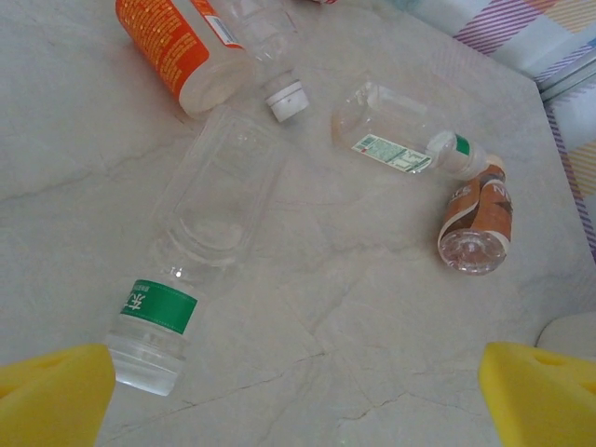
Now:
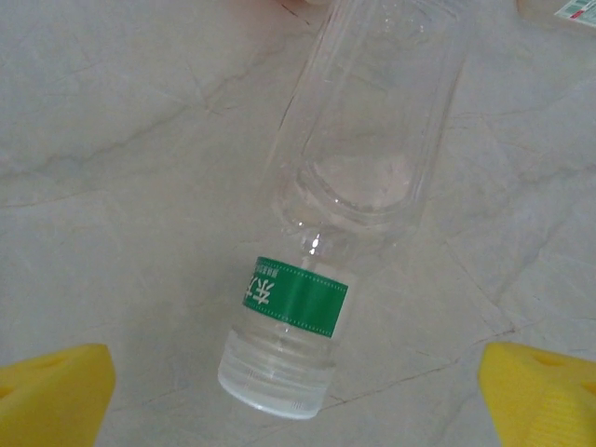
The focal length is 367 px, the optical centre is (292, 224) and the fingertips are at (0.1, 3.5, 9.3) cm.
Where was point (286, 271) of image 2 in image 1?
[154, 287]
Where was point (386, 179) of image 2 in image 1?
[226, 232]
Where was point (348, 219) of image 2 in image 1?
[200, 255]
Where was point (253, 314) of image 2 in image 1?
[127, 318]
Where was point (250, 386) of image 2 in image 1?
[124, 368]
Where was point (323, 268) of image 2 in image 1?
[181, 287]
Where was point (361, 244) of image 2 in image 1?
[209, 273]
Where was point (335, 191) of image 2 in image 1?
[193, 237]
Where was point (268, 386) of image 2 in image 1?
[137, 368]
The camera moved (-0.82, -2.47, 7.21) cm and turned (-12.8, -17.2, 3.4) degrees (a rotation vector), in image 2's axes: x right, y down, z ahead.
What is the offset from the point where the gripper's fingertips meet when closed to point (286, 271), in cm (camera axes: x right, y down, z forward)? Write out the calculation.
In image 1: (154, 287)
Lens distortion: small
Without the rotation = (154, 287) rotated by (12.8, 17.2, -3.4) degrees = (273, 207)
Shift in y = 207 - 271 = -64 px
Pixels from centre = 207 - 224 = -17 px
Depth = (focal length * move down - pixels from centre * move ahead) / shift = (367 * (-2.47) - (-17) * 7.21) / (-64) = (-906.49 - (-122.57)) / (-64) = -783.92 / (-64) = 12.2 cm
Right of the camera = (x - centre x) * depth / focal length = (286 - 292) * 12.2 / 367 = -0.2 cm
Down from the camera = (y - centre y) * depth / focal length = (271 - 224) * 12.2 / 367 = 1.6 cm
Offset = (right, down, depth) - fingertips = (-0.2, 1.6, 12.2) - (0.1, 3.5, 9.3) = (-0.3, -1.9, 2.9) cm
Between the fingers? no
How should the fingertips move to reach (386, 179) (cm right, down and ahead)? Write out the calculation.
In image 1: (226, 232)
Lens distortion: small
Without the rotation = (226, 232) rotated by (12.8, 17.2, -3.4) degrees = (335, 149)
Shift in x = 335 - 386 = -51 px
Pixels from centre = 335 - 292 = 43 px
Depth = (focal length * move right - pixels from centre * move ahead) / shift = (367 * (-0.82) - 43 * 7.21) / (-51) = (-300.94 - 310.03) / (-51) = -610.97 / (-51) = 12.0 cm
Right of the camera = (x - centre x) * depth / focal length = (386 - 292) * 12.0 / 367 = 3.1 cm
Down from the camera = (y - centre y) * depth / focal length = (179 - 224) * 12.0 / 367 = -1.5 cm
Offset = (right, down, depth) - fingertips = (3.1, -1.5, 12.0) - (0.1, 3.5, 9.3) = (3.0, -5.0, 2.7) cm
Between the fingers? no
